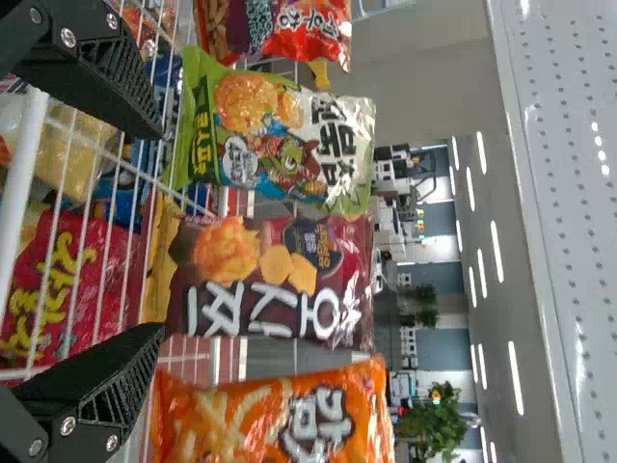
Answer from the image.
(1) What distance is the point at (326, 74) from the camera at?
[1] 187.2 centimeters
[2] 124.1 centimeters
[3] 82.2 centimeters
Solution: [1]
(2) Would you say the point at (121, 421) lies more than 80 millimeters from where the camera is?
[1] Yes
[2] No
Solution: [1]
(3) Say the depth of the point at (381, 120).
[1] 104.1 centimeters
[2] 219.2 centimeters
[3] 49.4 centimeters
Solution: [2]
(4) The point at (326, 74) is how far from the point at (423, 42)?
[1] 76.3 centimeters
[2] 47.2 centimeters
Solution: [2]
